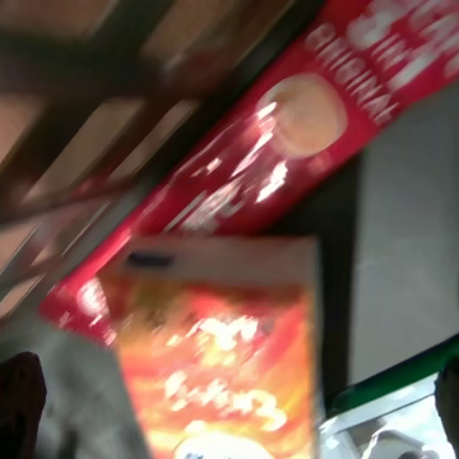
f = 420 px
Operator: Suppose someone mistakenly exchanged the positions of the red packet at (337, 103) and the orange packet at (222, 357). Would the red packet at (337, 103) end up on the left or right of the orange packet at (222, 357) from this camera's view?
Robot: left
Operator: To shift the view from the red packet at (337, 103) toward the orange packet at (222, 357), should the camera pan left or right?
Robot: left
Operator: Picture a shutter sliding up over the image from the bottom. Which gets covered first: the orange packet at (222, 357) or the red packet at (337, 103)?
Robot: the orange packet
